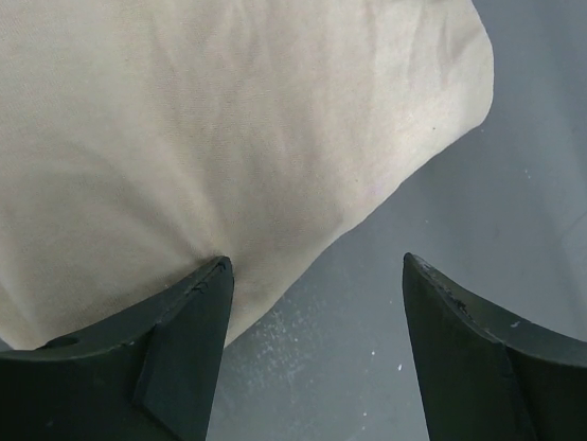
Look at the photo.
In this picture, how far from the camera is the spot at pixel (551, 327)?
approximately 0.291 m
The spot at pixel (477, 81) is less than 0.4 m from camera, true? (Y/N)
Y
Tell me the distance from the camera to the spot at pixel (440, 186).
approximately 0.238 m
How far away does the spot at pixel (128, 168) sit from the point where this was shot?
approximately 0.126 m
